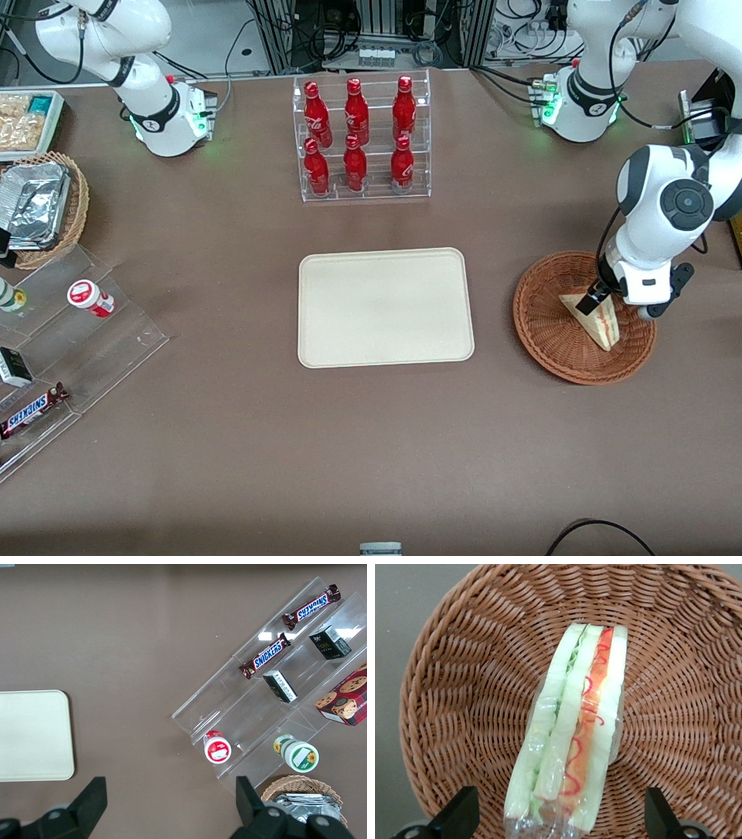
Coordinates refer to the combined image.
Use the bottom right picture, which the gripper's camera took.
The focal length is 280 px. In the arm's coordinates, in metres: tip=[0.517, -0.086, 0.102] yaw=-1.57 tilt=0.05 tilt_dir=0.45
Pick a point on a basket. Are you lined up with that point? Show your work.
Basket: at (714, 706)
Where the gripper would land: (564, 792)
Gap right in the picture ~ 0.124 m
Gap up in the picture ~ 0.036 m
Picture right, in the arm's axes = (cos(yaw), sin(yaw)) = (cos(-1.57), sin(-1.57)) = (0.001, -1.000)
Picture up, in the arm's axes = (-sin(yaw), cos(yaw)) = (1.000, 0.001)
Move = gap right * picture right + gap up * picture up = 0.124 * (0.001, -1.000) + 0.036 * (1.000, 0.001) = (0.036, -0.124) m
Goal = tip + move = (0.517, -0.086) + (0.036, -0.124) = (0.553, -0.210) m
Distance to move = sqrt(0.036**2 + (-0.124)**2) = 0.129 m
Lined up (within 0.02 m)? 0.129 >= 0.02, so no
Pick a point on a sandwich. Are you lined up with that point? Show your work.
Sandwich: at (575, 728)
Where the gripper would land: (564, 792)
Gap right in the picture ~ 0.007 m
Gap up in the picture ~ 0.038 m
Picture right, in the arm's axes = (cos(yaw), sin(yaw)) = (cos(-1.57), sin(-1.57)) = (0.001, -1.000)
Picture up, in the arm's axes = (-sin(yaw), cos(yaw)) = (1.000, 0.001)
Move = gap right * picture right + gap up * picture up = 0.007 * (0.001, -1.000) + 0.038 * (1.000, 0.001) = (0.038, -0.007) m
Goal = tip + move = (0.517, -0.086) + (0.038, -0.007) = (0.555, -0.093) m
Distance to move = sqrt(0.038**2 + (-0.007)**2) = 0.039 m
Lined up (within 0.02 m)? 0.039 >= 0.02, so no
